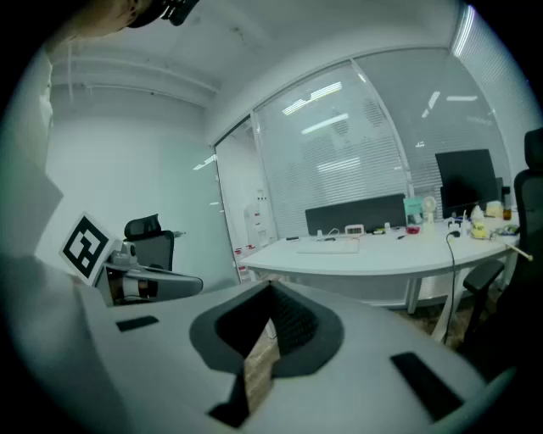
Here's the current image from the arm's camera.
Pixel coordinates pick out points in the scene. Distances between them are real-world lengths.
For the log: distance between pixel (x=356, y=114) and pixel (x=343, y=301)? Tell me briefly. Just about 1362mm.
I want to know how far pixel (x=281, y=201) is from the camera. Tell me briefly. 1309mm, roughly.
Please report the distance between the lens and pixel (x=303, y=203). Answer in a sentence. The camera is 1176mm from pixel (x=303, y=203).
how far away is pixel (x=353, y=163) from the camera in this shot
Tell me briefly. Maybe 889mm.
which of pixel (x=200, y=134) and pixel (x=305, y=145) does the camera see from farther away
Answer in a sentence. I'd go with pixel (x=200, y=134).
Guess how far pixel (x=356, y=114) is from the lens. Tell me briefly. Depth: 791mm.
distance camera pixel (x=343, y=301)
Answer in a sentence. It's about 67mm away.
